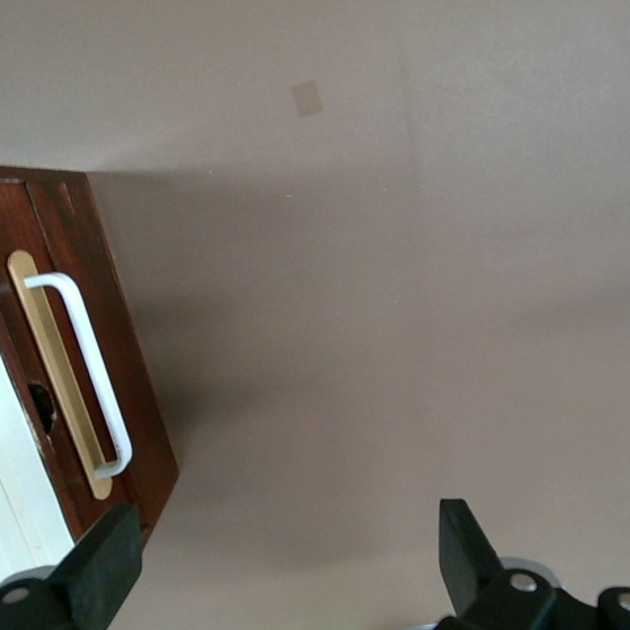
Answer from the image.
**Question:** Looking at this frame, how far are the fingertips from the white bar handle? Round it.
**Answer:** 29 centimetres.

